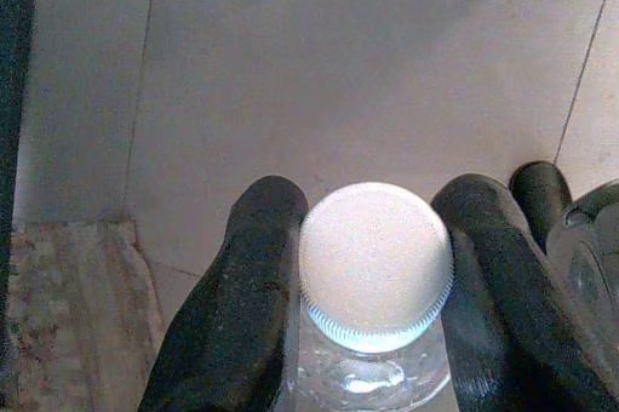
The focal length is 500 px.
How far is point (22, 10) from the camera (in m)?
0.700
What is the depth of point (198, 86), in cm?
69.1
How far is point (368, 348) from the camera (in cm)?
8.5
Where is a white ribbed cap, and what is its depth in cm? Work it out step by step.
Pixel: (376, 256)
Opposite edges: (376, 183), (376, 352)
Size in the image = 352 − 183 = 169 px
Real size ≈ 2.9 cm
Distance = focal length × real size / size in the image = 500 × 2.9 / 169 = 8.6 cm
